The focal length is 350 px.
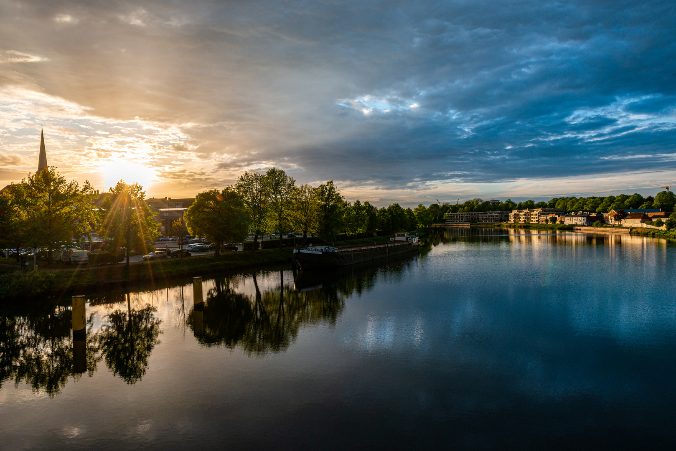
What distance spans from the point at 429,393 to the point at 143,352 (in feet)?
53.8

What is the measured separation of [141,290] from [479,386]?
36.6m

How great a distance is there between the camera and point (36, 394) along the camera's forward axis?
50.9 ft

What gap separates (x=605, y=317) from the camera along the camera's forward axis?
2664 cm

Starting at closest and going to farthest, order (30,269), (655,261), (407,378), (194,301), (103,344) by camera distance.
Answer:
1. (407,378)
2. (103,344)
3. (194,301)
4. (30,269)
5. (655,261)

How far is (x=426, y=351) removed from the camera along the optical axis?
65.3ft

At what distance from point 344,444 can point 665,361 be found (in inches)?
717

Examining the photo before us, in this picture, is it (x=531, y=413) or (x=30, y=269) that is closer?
(x=531, y=413)

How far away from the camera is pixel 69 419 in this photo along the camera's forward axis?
44.3 ft

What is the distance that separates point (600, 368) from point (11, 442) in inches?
989

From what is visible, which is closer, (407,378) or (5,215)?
(407,378)

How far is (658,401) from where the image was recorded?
47.4ft

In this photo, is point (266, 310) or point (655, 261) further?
point (655, 261)

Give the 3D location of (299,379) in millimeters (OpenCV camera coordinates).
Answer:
(-1831, 7296, 16594)

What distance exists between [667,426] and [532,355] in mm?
6724

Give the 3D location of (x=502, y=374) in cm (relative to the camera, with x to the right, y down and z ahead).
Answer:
(796, 719, 1691)

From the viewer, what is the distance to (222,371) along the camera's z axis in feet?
57.6

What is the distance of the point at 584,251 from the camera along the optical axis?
76.5 m

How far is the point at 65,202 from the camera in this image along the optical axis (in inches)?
1598

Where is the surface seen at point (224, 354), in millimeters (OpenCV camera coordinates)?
(-6519, 7408, 20125)

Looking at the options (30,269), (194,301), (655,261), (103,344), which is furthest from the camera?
(655,261)

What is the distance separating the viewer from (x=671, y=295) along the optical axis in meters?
33.0

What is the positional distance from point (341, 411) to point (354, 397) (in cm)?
121
